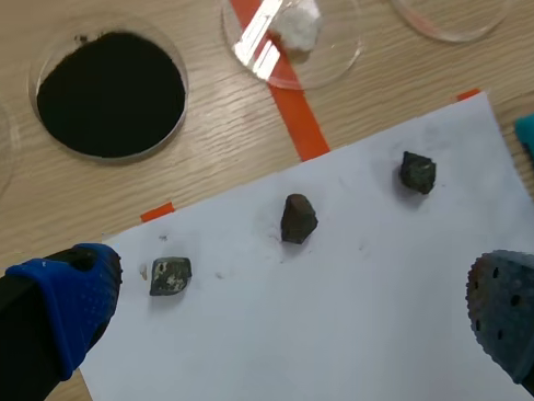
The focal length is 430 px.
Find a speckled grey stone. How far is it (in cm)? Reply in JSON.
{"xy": [170, 275], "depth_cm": 22.0}
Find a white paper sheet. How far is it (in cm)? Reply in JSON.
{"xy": [329, 374], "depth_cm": 24.9}
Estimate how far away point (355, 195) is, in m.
0.264
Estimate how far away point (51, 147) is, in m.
0.240
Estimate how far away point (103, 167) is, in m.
0.244
